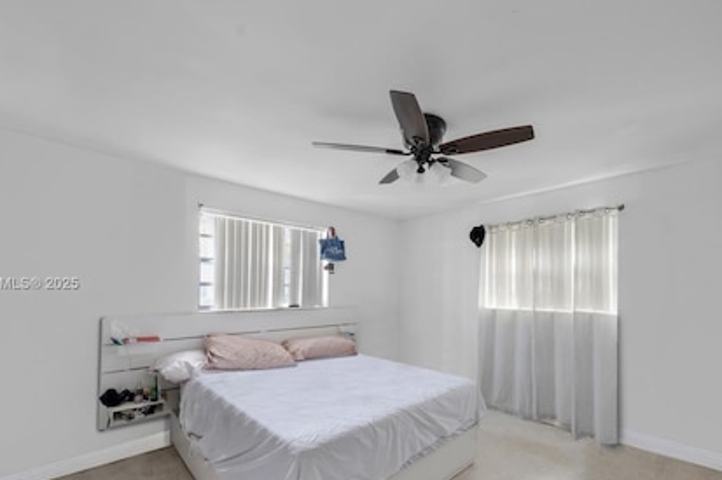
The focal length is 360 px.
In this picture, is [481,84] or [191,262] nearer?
[481,84]

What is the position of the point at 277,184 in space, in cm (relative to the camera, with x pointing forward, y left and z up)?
(381, 75, 50)

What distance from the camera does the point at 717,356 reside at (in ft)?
7.60

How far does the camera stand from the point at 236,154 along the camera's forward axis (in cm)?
309

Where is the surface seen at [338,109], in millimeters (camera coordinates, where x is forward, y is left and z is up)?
(2222, 89, 719)

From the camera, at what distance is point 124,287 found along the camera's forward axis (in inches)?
129

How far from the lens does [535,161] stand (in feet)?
9.33

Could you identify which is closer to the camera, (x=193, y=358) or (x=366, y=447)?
(x=366, y=447)

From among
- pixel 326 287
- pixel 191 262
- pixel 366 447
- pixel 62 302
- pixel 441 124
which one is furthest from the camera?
pixel 326 287

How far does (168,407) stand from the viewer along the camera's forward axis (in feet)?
10.6

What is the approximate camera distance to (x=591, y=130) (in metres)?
2.28

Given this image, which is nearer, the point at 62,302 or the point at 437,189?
the point at 62,302

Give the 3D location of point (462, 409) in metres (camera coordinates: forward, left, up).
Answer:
(2.45, -0.77, -1.27)

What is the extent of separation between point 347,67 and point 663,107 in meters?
1.80

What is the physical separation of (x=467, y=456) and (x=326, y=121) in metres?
2.58

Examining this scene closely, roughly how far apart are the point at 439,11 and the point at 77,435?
3.69m

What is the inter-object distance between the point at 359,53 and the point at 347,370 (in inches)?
96.4

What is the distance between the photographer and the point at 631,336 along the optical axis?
9.23 ft

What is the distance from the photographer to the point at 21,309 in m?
2.90

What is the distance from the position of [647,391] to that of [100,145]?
15.8 ft

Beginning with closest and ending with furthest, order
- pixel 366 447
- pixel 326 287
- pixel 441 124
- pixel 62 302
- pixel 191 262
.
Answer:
pixel 366 447
pixel 441 124
pixel 62 302
pixel 191 262
pixel 326 287

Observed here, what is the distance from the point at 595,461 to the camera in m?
2.46

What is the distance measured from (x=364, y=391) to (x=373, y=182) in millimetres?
1940
